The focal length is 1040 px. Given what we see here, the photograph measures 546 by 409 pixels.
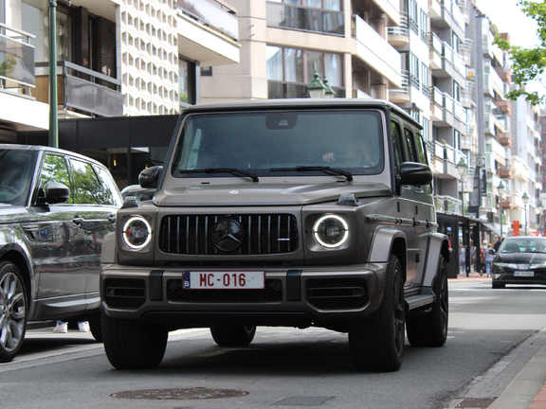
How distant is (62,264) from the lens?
9.69 metres

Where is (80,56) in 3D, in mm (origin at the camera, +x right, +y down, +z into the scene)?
(-5004, -3848, 26991)

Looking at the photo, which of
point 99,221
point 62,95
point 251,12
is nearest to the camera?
point 99,221

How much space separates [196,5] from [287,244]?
2557 cm

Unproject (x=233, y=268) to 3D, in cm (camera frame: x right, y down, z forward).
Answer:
(-27, 45, 725)

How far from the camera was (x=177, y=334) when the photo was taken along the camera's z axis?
479 inches

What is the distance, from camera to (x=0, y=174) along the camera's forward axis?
9527mm

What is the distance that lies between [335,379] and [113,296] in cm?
170

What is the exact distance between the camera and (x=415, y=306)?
849cm

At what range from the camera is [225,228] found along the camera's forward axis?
7.31 metres

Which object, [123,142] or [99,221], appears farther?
[123,142]

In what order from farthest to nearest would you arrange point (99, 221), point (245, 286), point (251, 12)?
point (251, 12) → point (99, 221) → point (245, 286)

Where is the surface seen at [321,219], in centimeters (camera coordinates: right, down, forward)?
(34, 10, 727)

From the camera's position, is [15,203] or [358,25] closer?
[15,203]

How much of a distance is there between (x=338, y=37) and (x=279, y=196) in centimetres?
3507

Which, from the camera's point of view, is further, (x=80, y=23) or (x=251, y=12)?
(x=251, y=12)

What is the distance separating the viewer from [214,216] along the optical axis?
7355mm

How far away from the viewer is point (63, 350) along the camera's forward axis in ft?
33.2

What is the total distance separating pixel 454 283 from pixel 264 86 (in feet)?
33.2

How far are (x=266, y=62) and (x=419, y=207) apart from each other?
3048cm

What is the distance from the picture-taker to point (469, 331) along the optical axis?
12668 mm

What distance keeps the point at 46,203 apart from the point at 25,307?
1074mm

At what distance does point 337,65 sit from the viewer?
137ft
